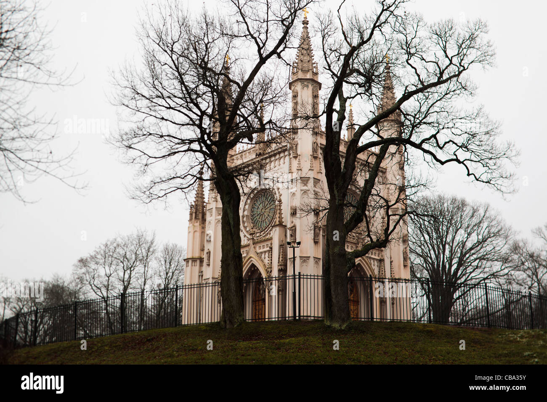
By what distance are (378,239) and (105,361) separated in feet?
32.3

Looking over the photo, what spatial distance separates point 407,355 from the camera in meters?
12.1

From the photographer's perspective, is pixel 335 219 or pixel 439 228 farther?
pixel 439 228

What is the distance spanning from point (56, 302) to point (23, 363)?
30.8m

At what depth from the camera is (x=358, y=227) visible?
32.1 meters

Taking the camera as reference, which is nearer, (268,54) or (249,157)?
(268,54)

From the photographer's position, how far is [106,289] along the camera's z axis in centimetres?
4097

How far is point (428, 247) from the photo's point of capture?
120 ft

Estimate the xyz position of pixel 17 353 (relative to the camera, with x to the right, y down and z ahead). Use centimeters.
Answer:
(-703, 417, 1349)

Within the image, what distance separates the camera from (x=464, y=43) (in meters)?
16.2

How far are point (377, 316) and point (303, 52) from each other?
16.9 m

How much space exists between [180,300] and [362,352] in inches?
1067

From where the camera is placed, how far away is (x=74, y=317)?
18609mm

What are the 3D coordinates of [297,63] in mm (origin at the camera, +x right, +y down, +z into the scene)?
(1493, -8477, 30375)

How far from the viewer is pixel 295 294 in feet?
59.3

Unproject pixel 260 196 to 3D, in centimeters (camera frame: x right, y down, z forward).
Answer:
(-86, -30, 3309)

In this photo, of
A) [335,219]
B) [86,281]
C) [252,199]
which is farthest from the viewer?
[86,281]

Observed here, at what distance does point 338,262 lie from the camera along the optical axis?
15117 millimetres

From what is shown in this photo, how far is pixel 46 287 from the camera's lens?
144 feet

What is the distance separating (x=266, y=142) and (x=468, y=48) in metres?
7.49

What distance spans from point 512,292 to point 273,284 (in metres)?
14.4

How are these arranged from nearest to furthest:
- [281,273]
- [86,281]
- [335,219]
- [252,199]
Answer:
[335,219] < [281,273] < [252,199] < [86,281]

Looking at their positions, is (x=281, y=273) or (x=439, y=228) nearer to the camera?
(x=281, y=273)
